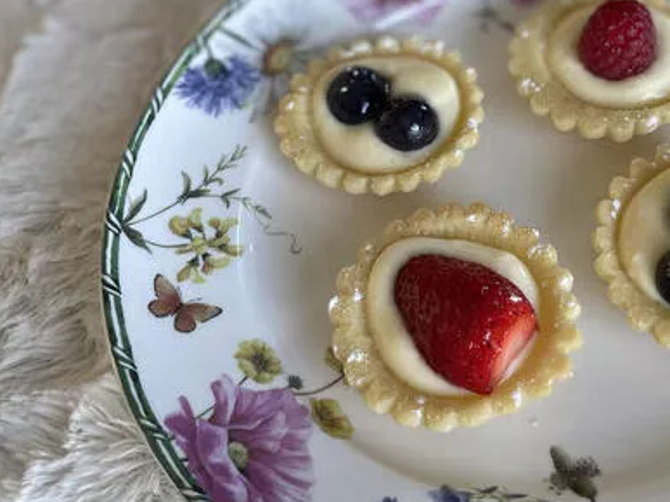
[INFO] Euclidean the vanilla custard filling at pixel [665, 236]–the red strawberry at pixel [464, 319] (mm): 55
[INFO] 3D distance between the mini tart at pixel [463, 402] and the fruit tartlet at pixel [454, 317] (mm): 20
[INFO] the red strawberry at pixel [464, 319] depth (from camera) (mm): 358
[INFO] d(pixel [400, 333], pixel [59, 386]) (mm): 84
